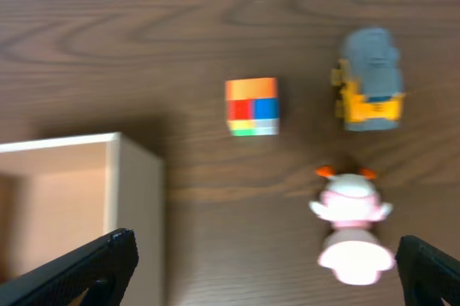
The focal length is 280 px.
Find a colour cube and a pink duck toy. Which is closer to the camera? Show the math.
Colour cube: pixel (250, 93), depth: about 30.1 cm
Pink duck toy: pixel (355, 256), depth: about 24.6 cm
Comparison: 24.6 < 30.1
Answer: pink duck toy
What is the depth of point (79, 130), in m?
0.35
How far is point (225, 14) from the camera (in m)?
0.39
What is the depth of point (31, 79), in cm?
37.7
